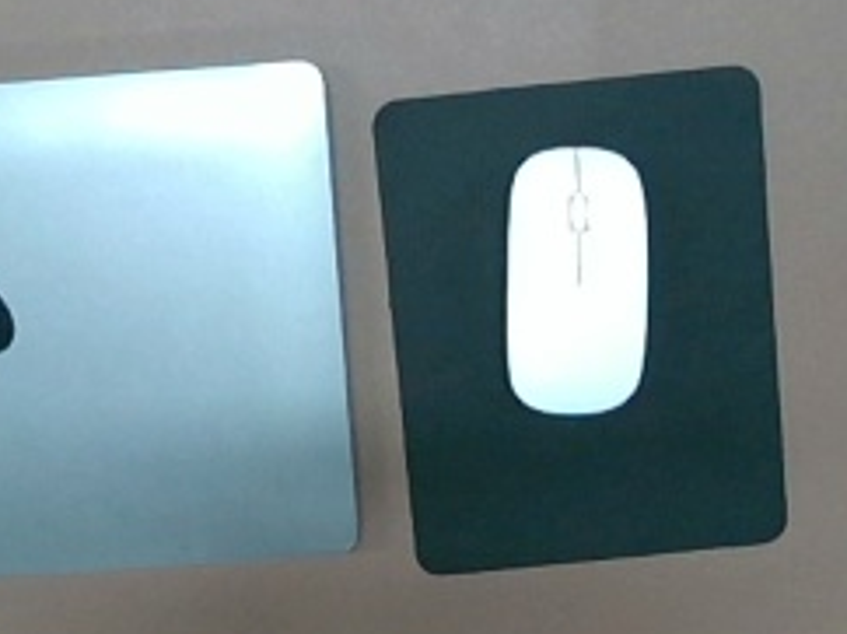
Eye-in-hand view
Would a gripper nudging the white mouse straight to the image's closest side edge push it left or right? Right
If you stood in front of the camera looking at it, would the white mouse be on your right? No
